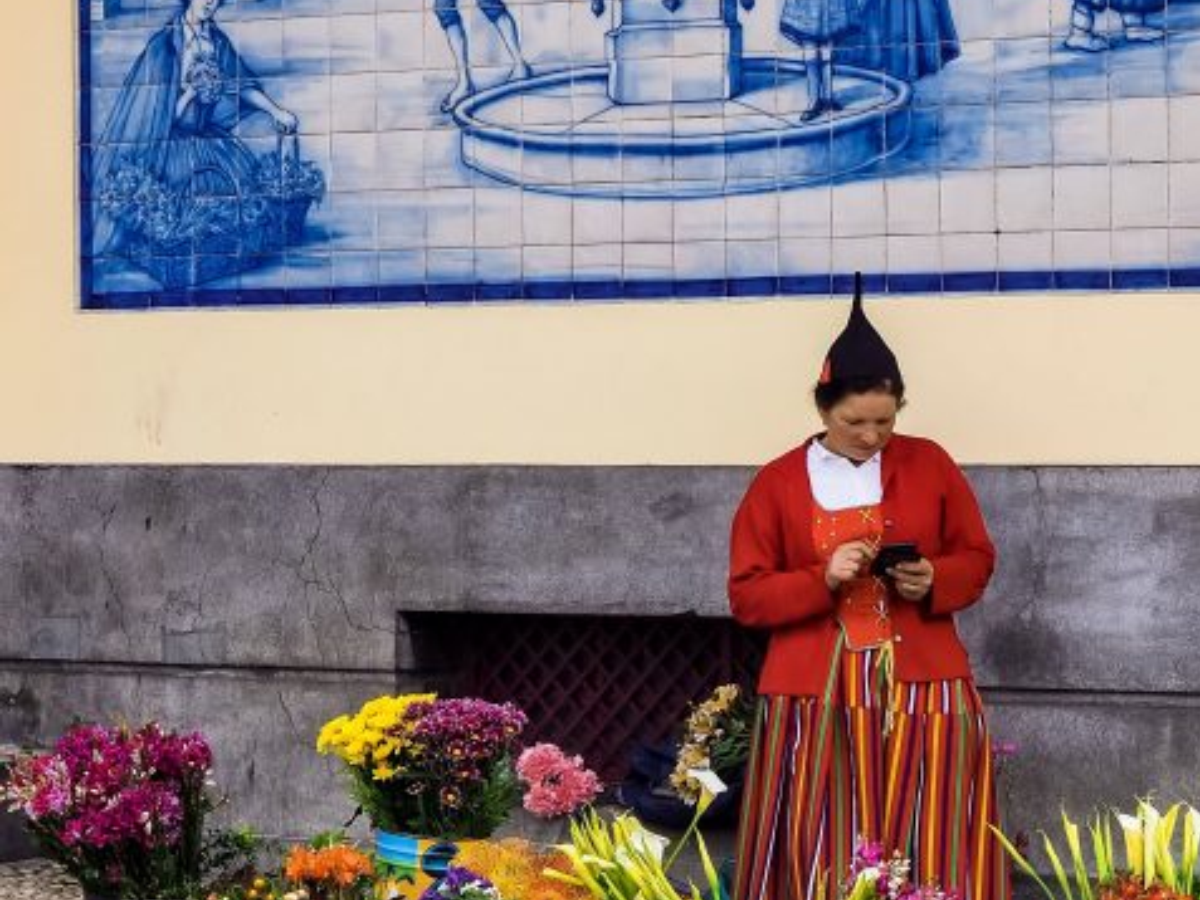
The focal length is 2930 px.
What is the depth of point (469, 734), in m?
6.633
